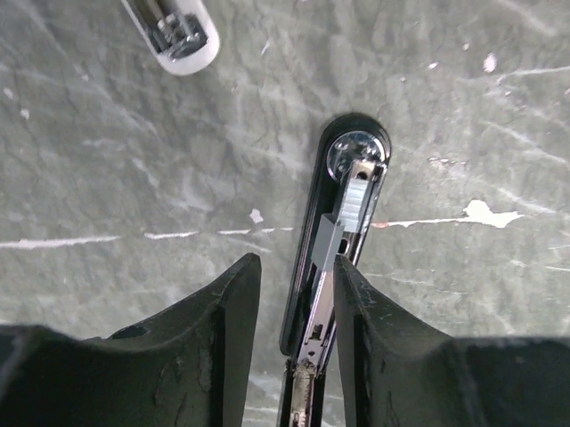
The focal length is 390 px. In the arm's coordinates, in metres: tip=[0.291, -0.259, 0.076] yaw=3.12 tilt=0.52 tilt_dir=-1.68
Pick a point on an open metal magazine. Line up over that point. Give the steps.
Open metal magazine: pixel (345, 196)
Going straight down, the gripper lands at: (294, 203)
Offset right in the picture ≈ 0.024 m
Offset up in the picture ≈ 0.015 m
Picture right, in the arm's axes = (cos(yaw), sin(yaw)) = (cos(3.12), sin(3.12)) = (-1.000, 0.022)
Picture up, in the arm's axes = (-sin(yaw), cos(yaw)) = (-0.022, -1.000)
Move = offset right · picture right + offset up · picture up = 0.024 · (-1.000, 0.022) + 0.015 · (-0.022, -1.000) = (-0.024, -0.014) m
New position = tip + move = (0.291, -0.259) + (-0.024, -0.014) = (0.267, -0.273) m
Length of the move = √((-0.024)² + (-0.014)²) = 0.028 m
Lined up before moving (within 0.02 m)? 0.028 ≥ 0.02, so no
